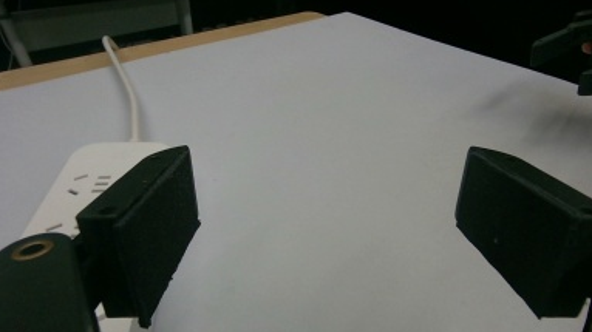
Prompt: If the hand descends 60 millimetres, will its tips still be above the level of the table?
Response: yes

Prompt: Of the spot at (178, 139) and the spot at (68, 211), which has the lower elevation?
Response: spot at (178, 139)

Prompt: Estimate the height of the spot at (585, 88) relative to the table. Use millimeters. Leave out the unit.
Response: 73

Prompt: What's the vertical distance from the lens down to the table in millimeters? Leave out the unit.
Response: 182

